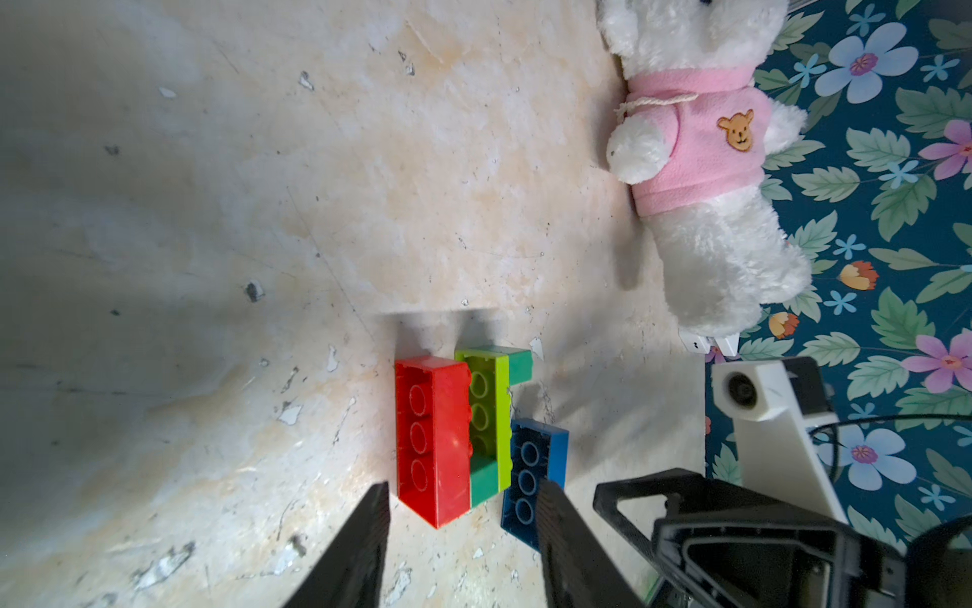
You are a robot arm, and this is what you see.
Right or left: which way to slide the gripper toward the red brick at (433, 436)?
left
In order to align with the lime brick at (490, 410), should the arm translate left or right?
right
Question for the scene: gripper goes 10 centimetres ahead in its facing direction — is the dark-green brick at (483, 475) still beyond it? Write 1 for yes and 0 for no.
0
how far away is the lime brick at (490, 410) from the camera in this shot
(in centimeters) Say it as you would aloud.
seventeen centimetres
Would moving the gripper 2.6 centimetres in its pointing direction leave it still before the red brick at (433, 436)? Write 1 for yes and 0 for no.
1
